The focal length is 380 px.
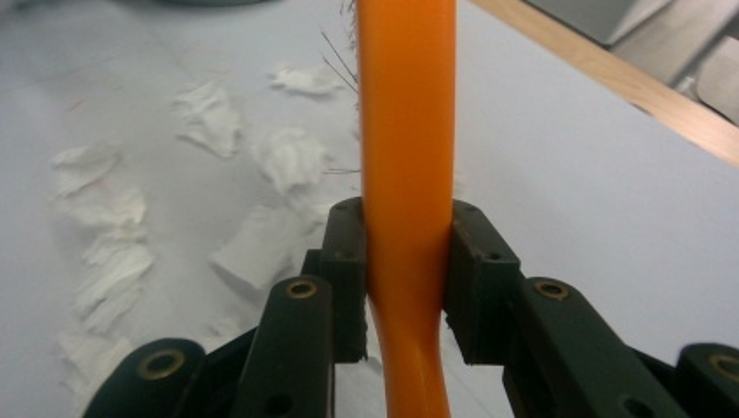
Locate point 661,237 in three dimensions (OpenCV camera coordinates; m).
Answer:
(0.202, 0.019, 0.259)

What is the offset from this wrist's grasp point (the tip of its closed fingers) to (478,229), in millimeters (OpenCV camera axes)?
(17, -4, -24)

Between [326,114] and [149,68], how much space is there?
147mm

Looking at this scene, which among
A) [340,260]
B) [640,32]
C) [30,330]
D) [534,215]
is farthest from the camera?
[640,32]

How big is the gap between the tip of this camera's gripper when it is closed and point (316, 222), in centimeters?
11.8

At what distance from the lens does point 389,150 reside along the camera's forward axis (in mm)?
84

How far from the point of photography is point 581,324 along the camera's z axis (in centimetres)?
6.1

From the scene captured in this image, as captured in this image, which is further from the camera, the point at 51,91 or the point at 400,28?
the point at 51,91

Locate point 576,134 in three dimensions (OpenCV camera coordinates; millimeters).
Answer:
(170, -61, 306)

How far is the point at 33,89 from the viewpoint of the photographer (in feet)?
0.90

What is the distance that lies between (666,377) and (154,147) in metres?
0.28

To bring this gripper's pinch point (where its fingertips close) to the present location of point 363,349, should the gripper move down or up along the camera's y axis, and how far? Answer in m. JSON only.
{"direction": "down", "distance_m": 0.022}

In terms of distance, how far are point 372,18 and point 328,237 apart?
48 millimetres

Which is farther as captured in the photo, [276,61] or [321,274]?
[276,61]

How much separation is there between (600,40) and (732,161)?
1.40m

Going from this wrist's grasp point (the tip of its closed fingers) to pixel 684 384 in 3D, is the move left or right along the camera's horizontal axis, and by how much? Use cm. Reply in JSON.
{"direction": "right", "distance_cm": 4.0}

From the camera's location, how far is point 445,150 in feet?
0.28

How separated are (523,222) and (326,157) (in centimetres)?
14.1

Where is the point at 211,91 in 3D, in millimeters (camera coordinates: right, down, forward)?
(-117, -89, 283)

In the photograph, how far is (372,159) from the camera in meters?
0.09

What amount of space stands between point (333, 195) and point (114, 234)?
0.421 ft

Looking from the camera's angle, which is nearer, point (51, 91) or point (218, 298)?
point (218, 298)

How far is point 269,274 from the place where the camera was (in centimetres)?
20.6

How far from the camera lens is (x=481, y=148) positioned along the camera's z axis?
0.935 feet

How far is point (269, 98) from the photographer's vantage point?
11.47 inches

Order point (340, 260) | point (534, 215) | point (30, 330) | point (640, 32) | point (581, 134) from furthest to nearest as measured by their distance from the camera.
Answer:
1. point (640, 32)
2. point (581, 134)
3. point (534, 215)
4. point (30, 330)
5. point (340, 260)

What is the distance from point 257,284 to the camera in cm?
20.2
